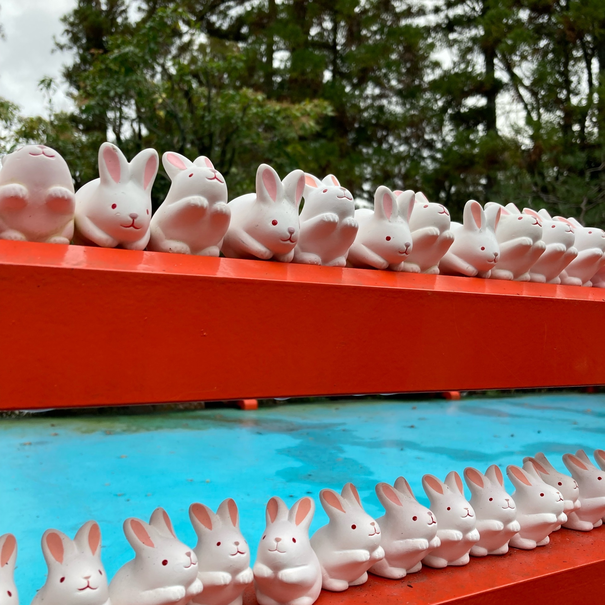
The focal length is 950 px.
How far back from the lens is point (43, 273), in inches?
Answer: 20.1 inches
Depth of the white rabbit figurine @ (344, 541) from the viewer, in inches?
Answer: 26.4 inches
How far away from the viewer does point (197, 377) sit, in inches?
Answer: 21.8 inches
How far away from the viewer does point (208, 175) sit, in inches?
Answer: 24.4 inches
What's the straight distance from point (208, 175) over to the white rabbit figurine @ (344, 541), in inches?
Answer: 10.7 inches
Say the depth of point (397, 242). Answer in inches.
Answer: 26.9 inches
